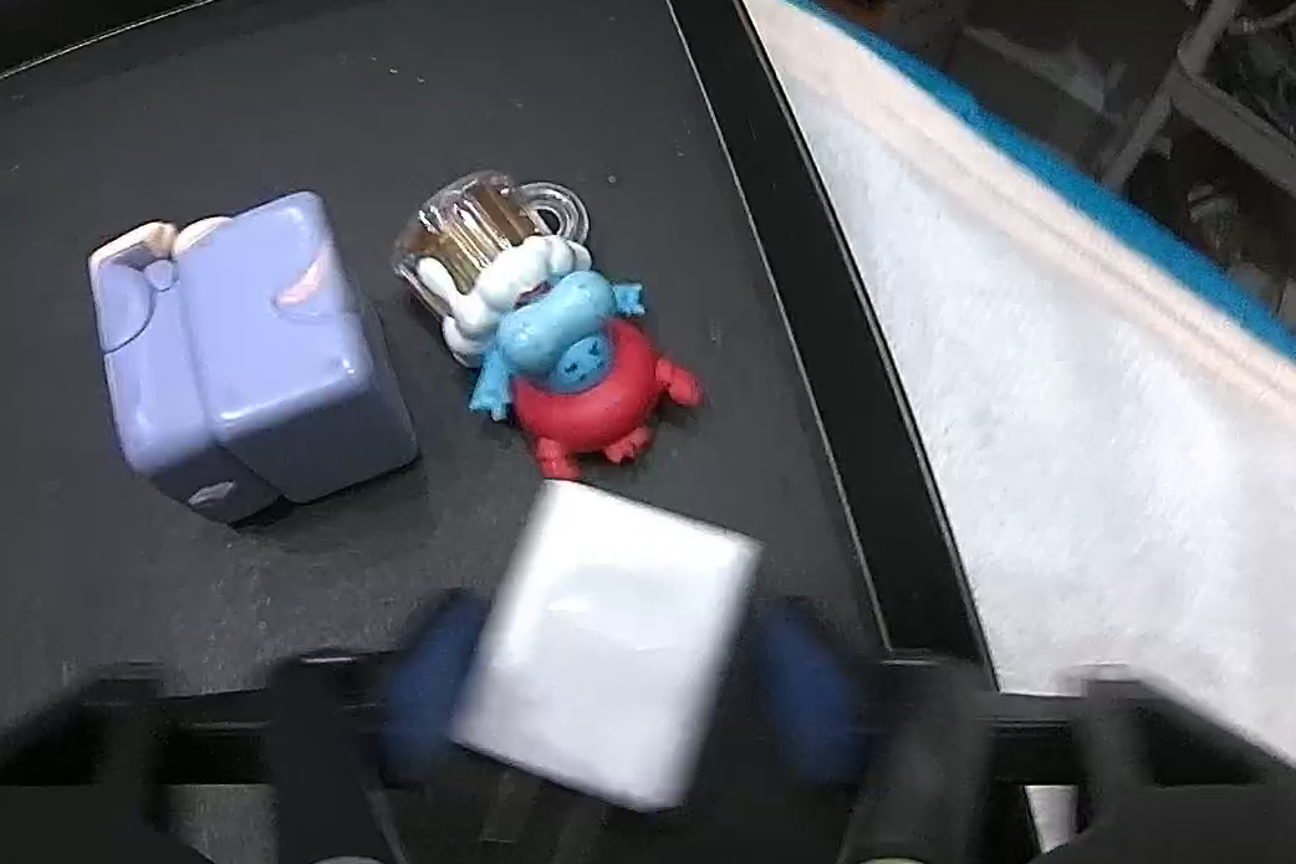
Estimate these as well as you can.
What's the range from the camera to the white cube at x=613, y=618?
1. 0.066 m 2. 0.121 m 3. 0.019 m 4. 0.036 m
2. 0.121 m
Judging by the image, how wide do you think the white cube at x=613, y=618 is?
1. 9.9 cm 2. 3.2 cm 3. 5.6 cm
2. 3.2 cm
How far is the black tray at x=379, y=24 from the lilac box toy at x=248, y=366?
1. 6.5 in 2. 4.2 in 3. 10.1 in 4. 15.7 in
2. 4.2 in
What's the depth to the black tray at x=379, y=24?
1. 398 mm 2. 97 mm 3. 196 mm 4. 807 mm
3. 196 mm
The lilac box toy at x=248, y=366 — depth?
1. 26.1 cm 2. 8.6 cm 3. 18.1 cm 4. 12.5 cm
4. 12.5 cm
